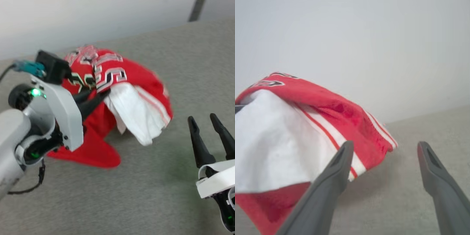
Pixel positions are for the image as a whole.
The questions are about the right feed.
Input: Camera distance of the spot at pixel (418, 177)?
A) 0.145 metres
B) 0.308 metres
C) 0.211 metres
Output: C)
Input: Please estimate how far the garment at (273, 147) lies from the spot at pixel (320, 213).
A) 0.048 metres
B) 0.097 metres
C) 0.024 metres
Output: B)
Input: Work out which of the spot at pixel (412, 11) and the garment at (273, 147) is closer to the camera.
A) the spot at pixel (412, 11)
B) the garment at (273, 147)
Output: B)
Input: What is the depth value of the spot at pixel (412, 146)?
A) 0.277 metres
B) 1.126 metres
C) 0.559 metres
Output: A)
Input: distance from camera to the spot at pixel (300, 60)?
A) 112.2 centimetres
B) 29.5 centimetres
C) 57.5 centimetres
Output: C)
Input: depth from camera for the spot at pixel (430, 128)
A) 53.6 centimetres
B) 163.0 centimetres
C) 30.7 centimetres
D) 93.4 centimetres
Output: C)
